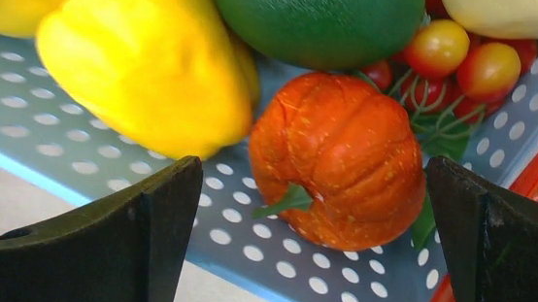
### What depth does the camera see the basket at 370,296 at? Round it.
15 cm

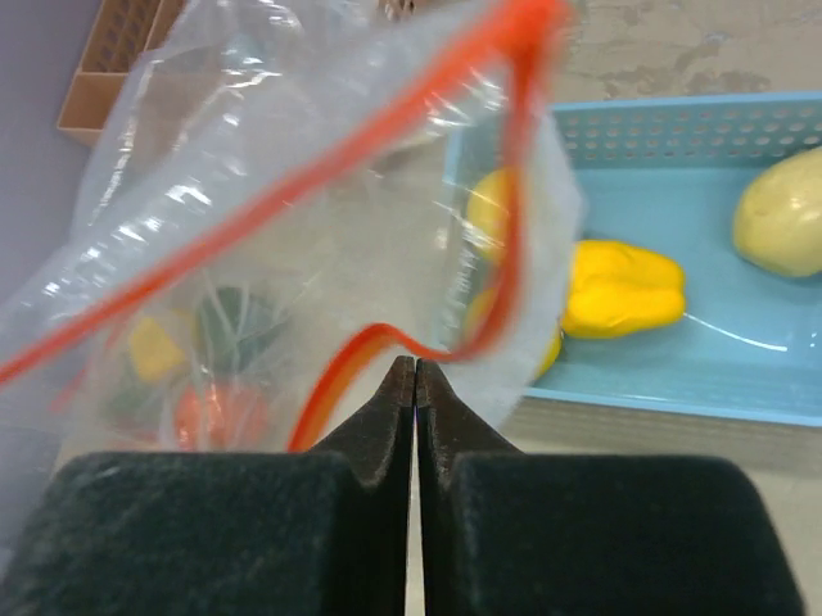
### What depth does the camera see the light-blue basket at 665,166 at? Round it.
41 cm

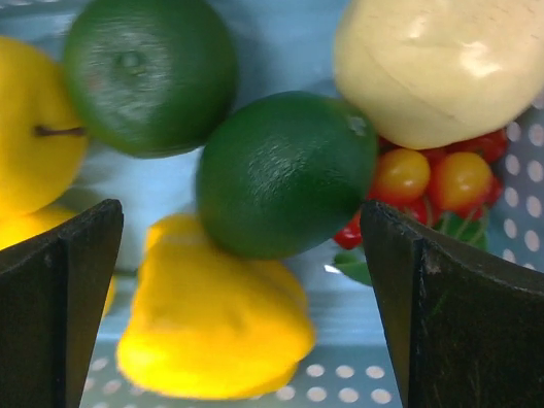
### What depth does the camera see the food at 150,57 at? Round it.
15 cm

